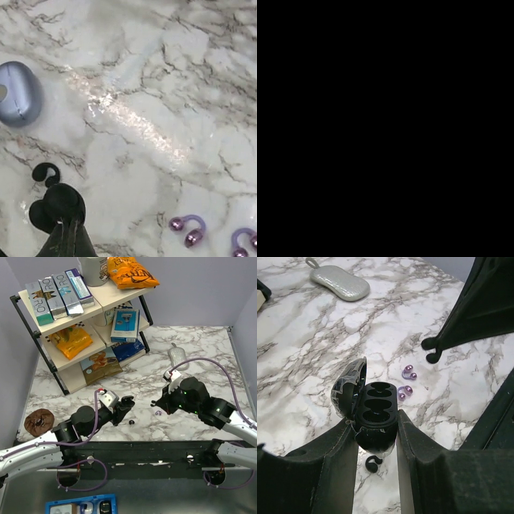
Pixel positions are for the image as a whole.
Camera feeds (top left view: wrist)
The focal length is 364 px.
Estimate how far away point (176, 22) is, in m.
0.327
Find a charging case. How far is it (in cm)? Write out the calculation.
Position in the image: (14, 91)
Edges: (6, 62), (24, 126)
Size in pixels = √((24 - 6)² + (126 - 62)²) = 66 px
True size ≈ 6.3 cm
Depth = focal length · true size / size in pixels = 364 · 6.3 / 66 = 34.7 cm
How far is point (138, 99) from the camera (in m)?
0.330
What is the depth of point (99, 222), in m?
0.328
